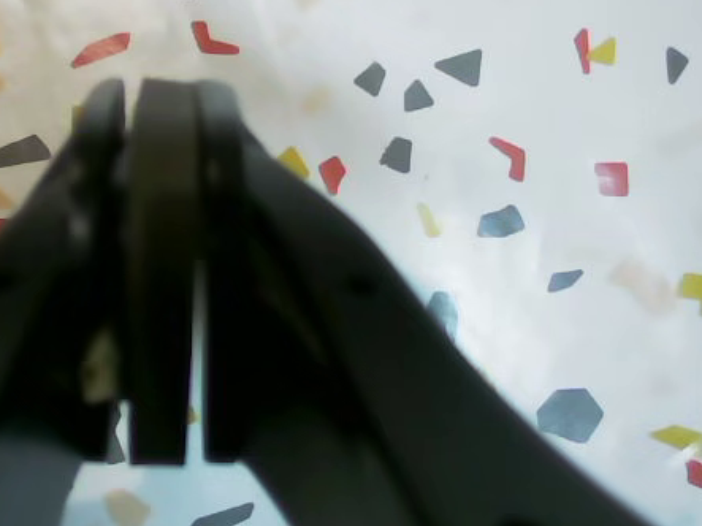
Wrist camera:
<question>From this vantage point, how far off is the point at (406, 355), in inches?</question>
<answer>about 3.1 inches</answer>
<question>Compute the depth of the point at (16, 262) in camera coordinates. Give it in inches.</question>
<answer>about 3.2 inches</answer>
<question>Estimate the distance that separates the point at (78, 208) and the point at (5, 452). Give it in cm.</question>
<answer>about 3.1 centimetres</answer>
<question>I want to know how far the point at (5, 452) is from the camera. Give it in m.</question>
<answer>about 0.067 metres</answer>
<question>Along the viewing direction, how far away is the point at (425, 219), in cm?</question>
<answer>about 20.9 centimetres</answer>
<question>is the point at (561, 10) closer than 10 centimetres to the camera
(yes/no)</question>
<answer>no</answer>
